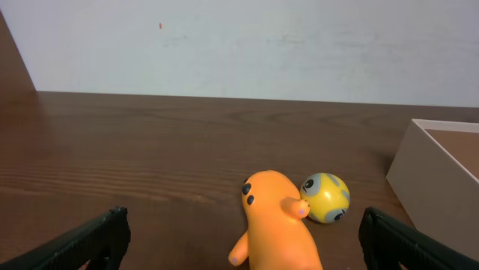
how far forward along the gripper's pointing direction is the toy @ (x=325, y=191) relative to the finger tips
[cm]

15.3 cm.

Identify whether the toy @ (x=325, y=191) is left or right of the gripper in the image.

Right.

